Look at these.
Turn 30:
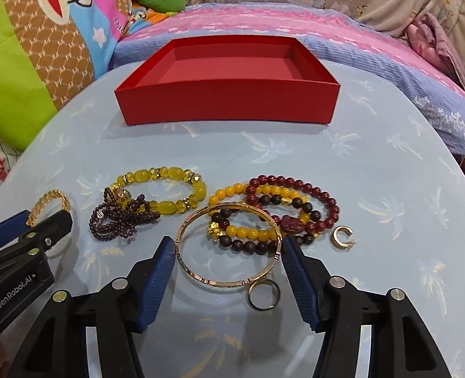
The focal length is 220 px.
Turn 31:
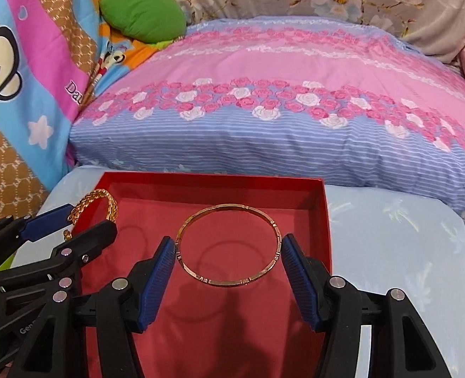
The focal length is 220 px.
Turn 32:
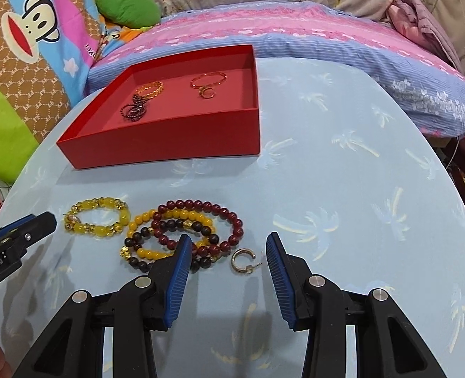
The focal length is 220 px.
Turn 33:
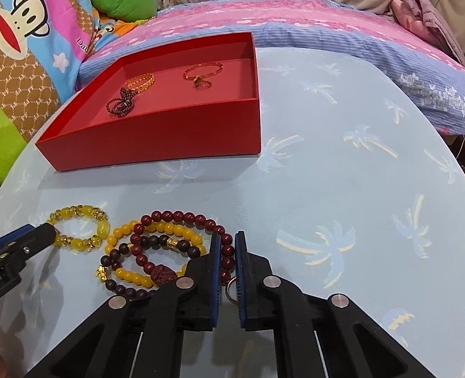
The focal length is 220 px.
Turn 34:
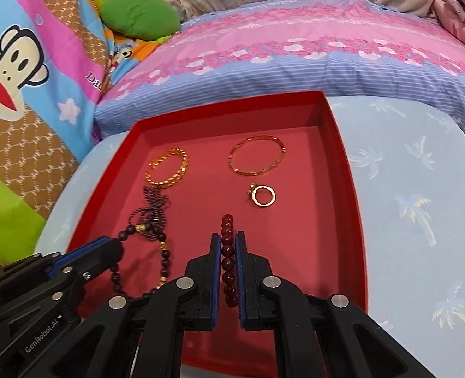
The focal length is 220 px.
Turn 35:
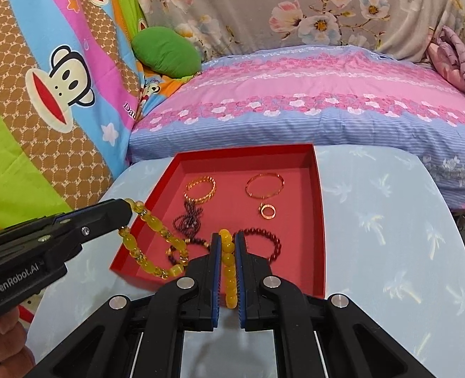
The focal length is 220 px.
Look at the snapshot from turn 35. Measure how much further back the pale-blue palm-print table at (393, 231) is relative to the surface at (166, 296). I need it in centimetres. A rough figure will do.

15 cm.

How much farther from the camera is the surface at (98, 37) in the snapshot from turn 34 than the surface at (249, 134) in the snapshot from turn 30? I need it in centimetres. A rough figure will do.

24 cm.

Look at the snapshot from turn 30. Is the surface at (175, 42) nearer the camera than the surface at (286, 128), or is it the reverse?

The surface at (286, 128).

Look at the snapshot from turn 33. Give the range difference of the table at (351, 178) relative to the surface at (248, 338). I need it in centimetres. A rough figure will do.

5 cm.

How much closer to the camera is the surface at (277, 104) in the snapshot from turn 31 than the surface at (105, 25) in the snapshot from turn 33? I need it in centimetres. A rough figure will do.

26 cm.

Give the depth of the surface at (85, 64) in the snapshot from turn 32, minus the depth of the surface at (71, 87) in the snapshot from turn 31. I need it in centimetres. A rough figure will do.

10 cm.

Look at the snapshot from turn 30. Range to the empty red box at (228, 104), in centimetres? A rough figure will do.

21 cm.

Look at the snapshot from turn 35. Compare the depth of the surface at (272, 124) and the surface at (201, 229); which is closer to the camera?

The surface at (201, 229).

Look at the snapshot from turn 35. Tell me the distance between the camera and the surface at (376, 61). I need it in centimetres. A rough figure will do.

71 cm.

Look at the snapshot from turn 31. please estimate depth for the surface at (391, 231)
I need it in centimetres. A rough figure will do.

18 cm.

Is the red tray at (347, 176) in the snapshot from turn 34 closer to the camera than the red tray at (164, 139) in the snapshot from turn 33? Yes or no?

Yes.

